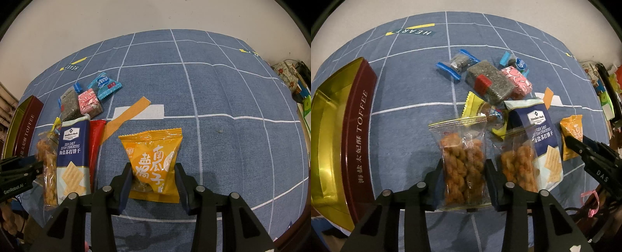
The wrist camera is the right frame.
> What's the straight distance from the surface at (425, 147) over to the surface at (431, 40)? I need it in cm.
20.6 centimetres
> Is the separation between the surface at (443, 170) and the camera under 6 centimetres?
no
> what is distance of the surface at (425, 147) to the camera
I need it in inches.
5.0 inches
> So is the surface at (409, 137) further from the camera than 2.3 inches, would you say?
yes
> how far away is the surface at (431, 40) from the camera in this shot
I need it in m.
0.180 metres
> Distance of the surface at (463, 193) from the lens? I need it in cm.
9.7 centimetres
